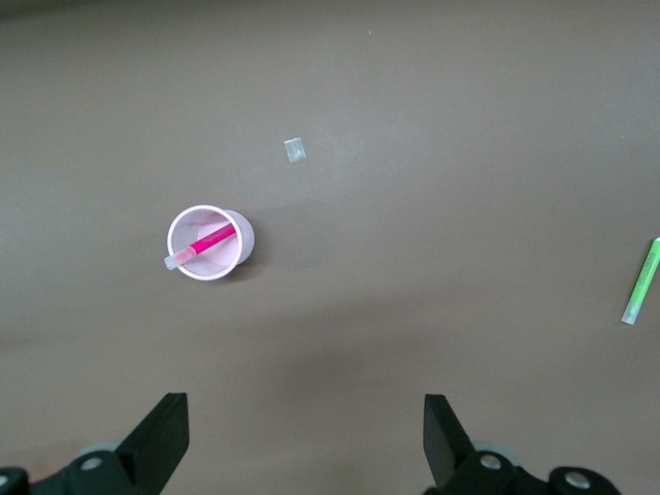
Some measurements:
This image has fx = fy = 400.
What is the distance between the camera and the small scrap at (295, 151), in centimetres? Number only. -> 55.5
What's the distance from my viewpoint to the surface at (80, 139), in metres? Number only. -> 0.554
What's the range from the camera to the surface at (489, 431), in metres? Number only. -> 0.599
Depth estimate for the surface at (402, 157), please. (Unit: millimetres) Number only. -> 556
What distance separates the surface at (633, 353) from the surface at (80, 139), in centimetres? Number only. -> 85.6
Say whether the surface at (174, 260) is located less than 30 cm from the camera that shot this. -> no
